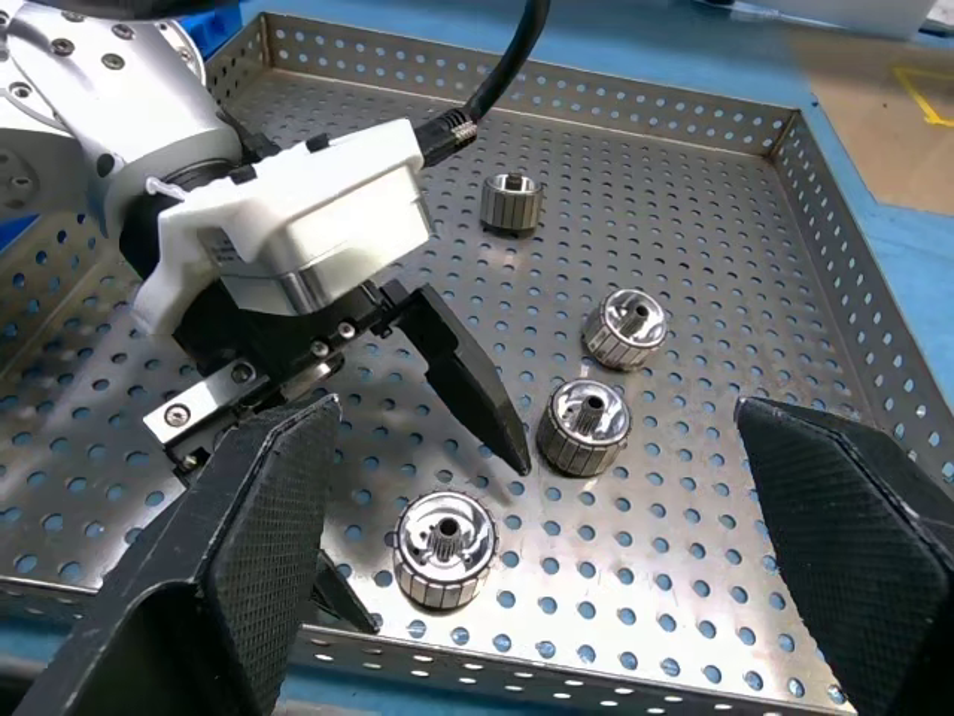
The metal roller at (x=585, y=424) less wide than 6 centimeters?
yep
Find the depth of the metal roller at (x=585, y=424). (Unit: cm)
22.7
